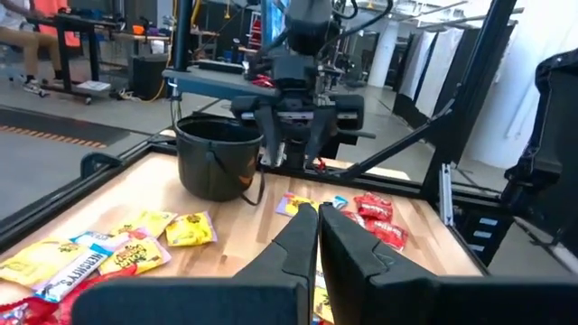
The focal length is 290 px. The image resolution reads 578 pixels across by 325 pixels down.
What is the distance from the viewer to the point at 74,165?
7.338ft

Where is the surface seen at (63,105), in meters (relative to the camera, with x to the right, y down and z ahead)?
(-2.655, -0.701, 3.371)

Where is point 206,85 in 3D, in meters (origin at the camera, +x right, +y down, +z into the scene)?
(-0.301, -0.282, 1.030)

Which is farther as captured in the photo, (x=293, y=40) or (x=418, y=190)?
(x=418, y=190)

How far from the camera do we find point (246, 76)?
1.152m

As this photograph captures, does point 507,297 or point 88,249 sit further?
point 88,249

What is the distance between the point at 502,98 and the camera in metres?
3.659

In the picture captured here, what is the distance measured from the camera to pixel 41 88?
11.583 feet

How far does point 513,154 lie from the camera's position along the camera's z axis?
361.1 cm

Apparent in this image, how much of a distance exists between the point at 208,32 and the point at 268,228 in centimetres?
583.5

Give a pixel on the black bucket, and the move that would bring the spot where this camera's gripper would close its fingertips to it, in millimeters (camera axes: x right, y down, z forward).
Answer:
(218, 156), offset (-140, -34, 409)

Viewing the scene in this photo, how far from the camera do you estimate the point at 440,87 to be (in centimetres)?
413.1

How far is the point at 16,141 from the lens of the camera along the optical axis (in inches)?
95.76

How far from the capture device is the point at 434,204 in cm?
74.0

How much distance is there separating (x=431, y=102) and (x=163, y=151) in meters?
4.382

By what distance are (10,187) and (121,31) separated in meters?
2.970

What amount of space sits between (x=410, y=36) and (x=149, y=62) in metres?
3.923

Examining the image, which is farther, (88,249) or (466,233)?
(466,233)
